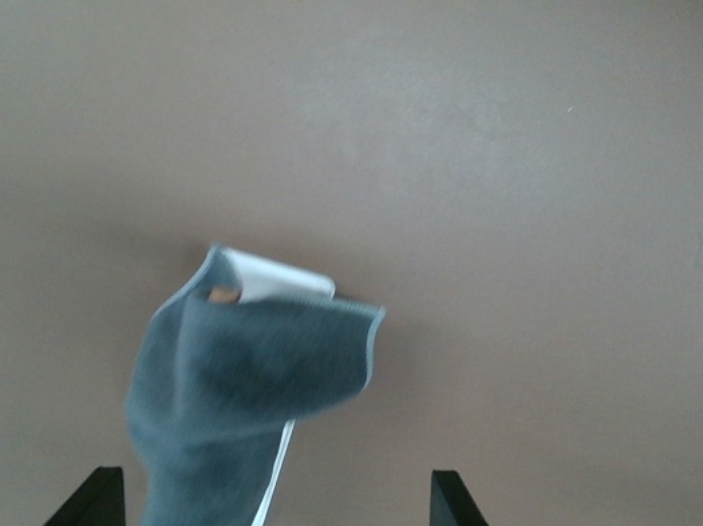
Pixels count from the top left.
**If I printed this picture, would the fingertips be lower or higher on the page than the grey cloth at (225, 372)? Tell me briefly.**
In the picture, the fingertips appear lower than the grey cloth at (225, 372).

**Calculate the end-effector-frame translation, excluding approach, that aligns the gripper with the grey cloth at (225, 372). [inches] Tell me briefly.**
1.5 inches left and 0.0 inches up, then it's aligned.

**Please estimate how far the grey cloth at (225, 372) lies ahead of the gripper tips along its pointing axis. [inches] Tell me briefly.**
Looks like 5.1 inches.

